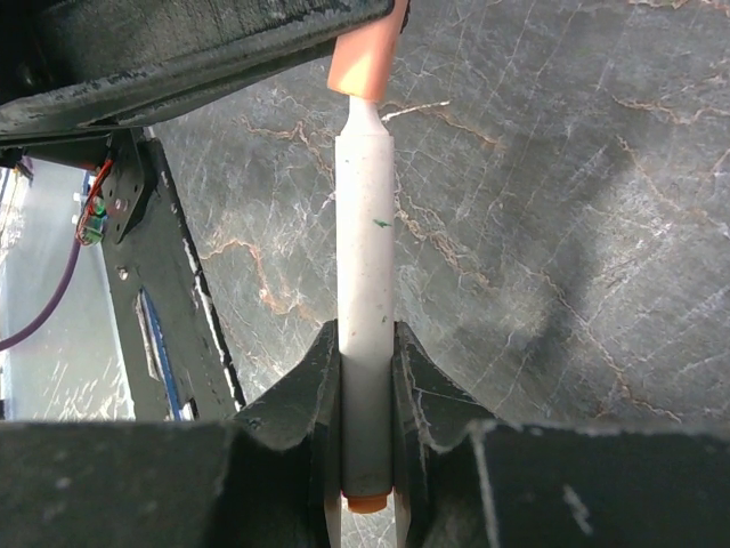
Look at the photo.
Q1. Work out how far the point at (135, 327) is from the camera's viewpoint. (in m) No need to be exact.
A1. Roughly 0.36 m.

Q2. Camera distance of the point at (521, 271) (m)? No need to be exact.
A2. Roughly 0.15 m.

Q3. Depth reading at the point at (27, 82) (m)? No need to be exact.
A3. Roughly 0.10 m.

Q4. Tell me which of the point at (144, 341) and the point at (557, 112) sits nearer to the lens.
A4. The point at (557, 112).

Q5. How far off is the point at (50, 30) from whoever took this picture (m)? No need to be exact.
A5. Roughly 0.10 m.

